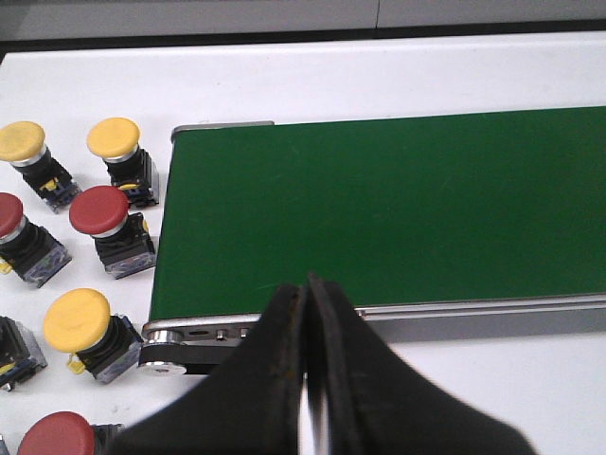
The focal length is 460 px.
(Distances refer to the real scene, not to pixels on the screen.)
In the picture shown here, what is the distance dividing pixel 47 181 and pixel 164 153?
3.94 inches

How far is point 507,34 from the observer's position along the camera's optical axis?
51.4 centimetres

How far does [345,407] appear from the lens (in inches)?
2.65

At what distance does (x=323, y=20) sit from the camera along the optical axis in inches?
19.79

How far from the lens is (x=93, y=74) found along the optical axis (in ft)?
1.631

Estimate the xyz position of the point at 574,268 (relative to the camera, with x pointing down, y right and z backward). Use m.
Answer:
(0.038, 0.165, -0.286)

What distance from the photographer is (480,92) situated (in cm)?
46.6

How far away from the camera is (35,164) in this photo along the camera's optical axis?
359 millimetres

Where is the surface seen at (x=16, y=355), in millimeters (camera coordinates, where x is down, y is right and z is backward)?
(97, -186, -303)

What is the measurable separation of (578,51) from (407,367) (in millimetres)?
534

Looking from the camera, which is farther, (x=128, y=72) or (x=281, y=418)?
(x=128, y=72)

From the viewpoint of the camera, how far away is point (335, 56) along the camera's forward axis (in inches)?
19.80

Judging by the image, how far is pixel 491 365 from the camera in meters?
0.325

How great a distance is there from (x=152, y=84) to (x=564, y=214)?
0.396m

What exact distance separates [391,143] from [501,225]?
0.313 ft

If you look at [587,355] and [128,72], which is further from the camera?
[128,72]

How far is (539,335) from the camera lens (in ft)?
1.099

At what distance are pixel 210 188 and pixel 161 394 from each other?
0.146m

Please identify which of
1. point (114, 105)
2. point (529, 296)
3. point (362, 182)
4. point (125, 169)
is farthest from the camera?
point (114, 105)

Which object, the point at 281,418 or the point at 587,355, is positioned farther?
the point at 587,355

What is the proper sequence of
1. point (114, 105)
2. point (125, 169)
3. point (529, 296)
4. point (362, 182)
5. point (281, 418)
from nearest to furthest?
1. point (281, 418)
2. point (529, 296)
3. point (362, 182)
4. point (125, 169)
5. point (114, 105)

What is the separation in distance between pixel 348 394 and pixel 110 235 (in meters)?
0.286

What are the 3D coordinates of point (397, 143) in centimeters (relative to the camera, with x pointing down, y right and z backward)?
(-4.6, 6.9, -34.4)
